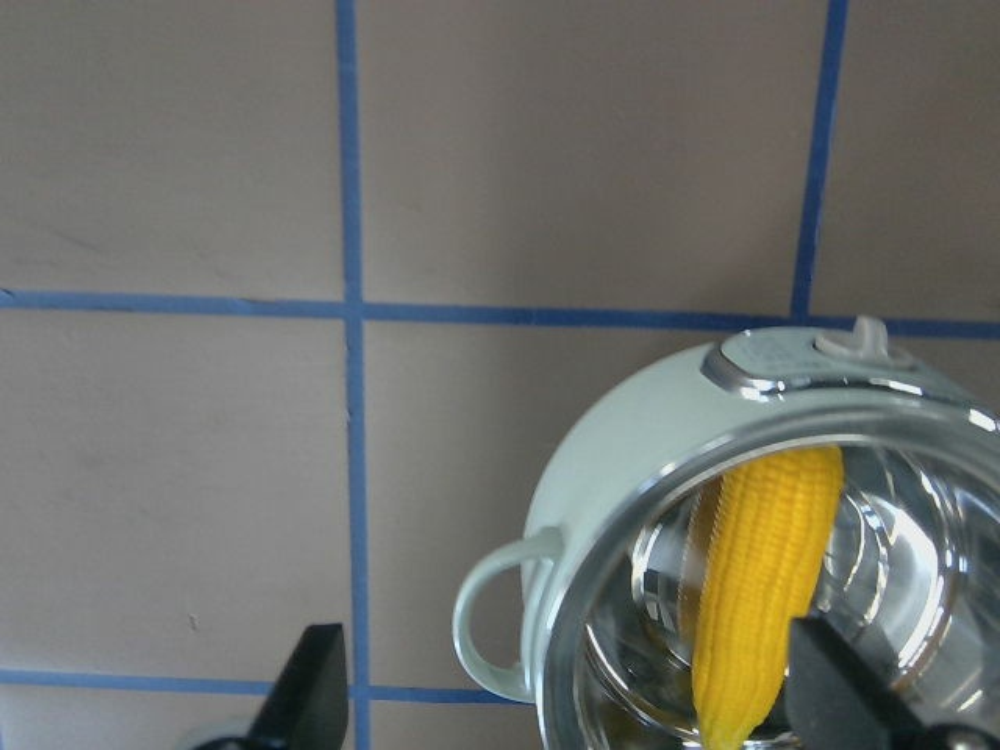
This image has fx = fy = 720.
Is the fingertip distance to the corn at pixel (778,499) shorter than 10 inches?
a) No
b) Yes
b) Yes
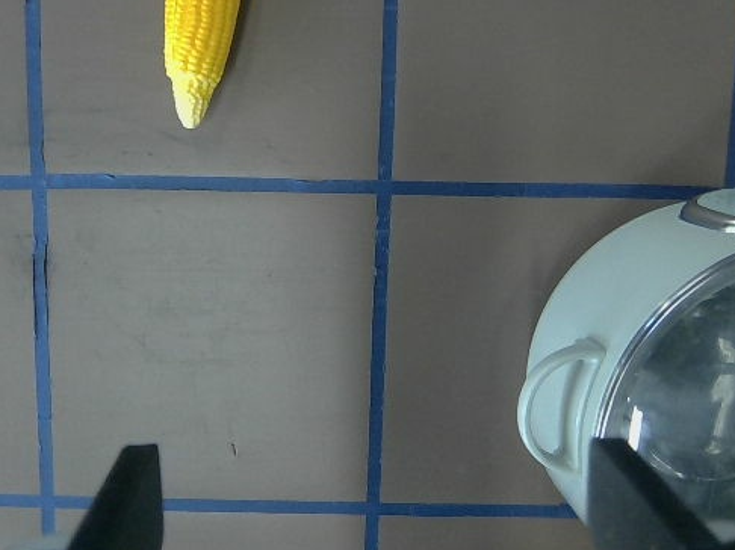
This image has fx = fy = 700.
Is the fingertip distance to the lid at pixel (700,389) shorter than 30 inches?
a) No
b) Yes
b) Yes
